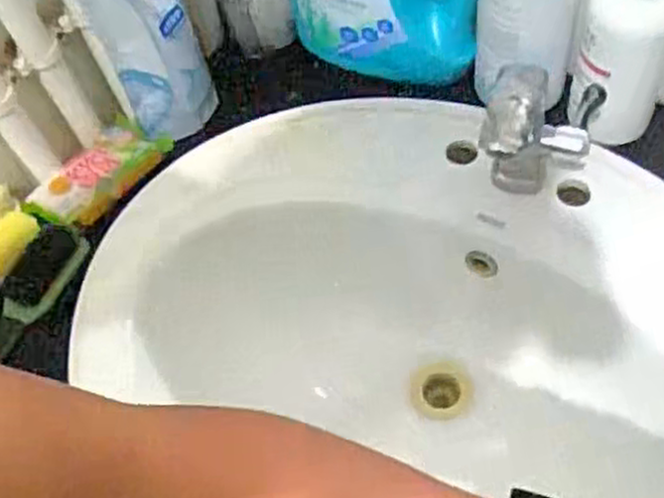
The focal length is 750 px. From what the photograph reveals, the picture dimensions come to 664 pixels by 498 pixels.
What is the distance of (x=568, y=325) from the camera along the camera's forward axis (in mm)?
614

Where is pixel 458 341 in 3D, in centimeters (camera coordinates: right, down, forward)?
(11.3, 8.2, 66.5)

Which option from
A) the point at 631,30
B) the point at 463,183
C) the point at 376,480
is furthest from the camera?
the point at 463,183

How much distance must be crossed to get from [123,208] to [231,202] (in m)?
0.089

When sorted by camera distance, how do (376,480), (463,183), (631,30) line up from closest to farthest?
(376,480) < (631,30) < (463,183)

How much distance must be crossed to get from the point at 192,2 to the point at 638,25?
0.410 m

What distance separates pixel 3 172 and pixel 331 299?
299mm

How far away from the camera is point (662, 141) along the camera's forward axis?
63.9 centimetres

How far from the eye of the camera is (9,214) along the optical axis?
25.77 inches

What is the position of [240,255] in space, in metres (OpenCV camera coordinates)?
(-0.076, 0.005, 0.649)

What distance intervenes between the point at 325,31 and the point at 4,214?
319mm

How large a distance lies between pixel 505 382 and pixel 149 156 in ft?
1.215

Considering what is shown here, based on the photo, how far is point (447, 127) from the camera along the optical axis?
0.647 metres

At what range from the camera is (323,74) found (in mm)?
755

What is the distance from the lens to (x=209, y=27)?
0.743 meters

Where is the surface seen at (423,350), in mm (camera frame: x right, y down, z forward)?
(83, 91, 678)

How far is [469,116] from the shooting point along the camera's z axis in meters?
0.639

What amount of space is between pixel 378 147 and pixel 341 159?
0.113ft

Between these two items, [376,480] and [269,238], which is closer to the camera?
[376,480]

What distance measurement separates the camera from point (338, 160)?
669 millimetres

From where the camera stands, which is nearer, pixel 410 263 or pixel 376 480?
pixel 376 480

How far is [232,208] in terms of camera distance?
2.163 feet

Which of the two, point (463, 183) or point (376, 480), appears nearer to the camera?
point (376, 480)
